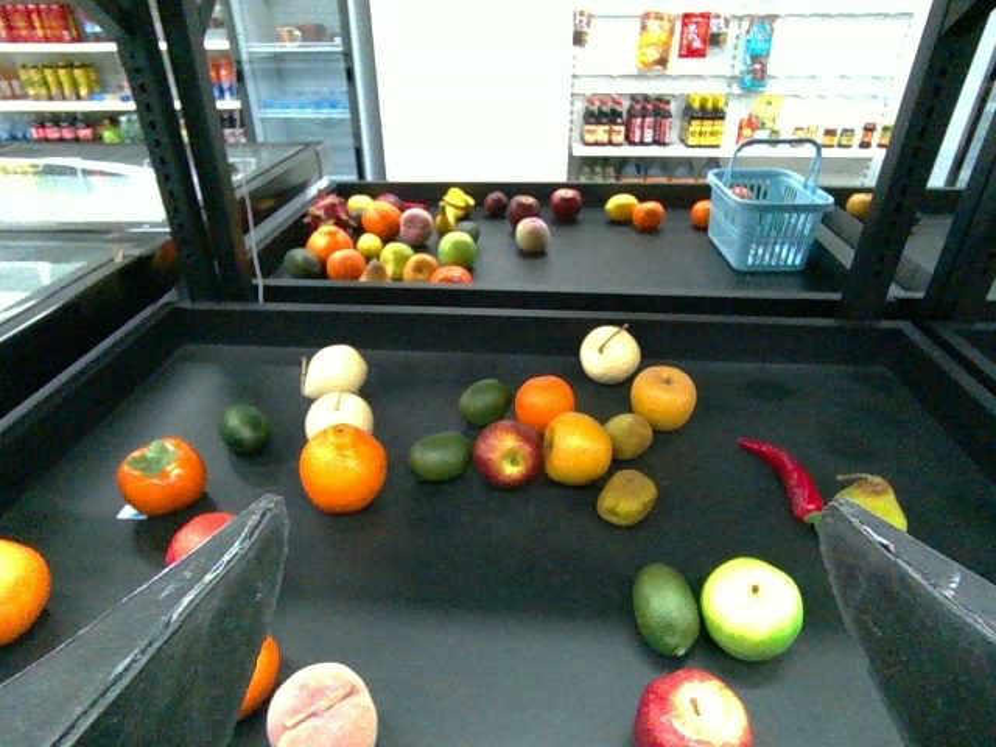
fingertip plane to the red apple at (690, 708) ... 19 centimeters.
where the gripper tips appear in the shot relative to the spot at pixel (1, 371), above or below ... Below.
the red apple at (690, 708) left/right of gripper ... Right.
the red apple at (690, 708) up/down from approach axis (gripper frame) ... Down: 35 centimeters.
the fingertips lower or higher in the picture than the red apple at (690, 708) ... Higher.
